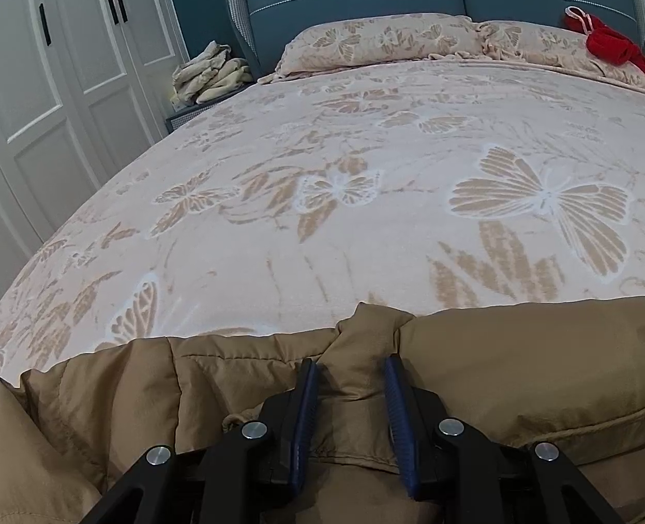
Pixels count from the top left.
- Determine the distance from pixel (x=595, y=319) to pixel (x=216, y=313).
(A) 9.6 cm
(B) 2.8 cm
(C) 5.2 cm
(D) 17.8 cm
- (D) 17.8 cm
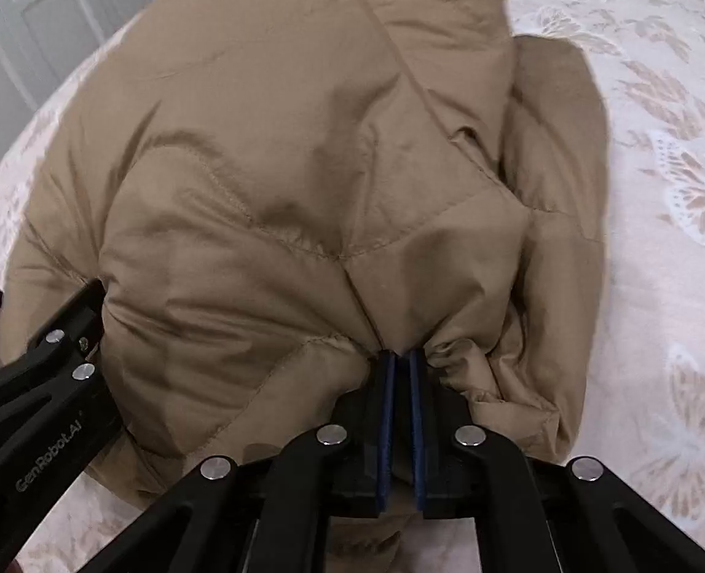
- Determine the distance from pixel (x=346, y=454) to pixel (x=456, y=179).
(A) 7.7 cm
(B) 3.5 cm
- (A) 7.7 cm
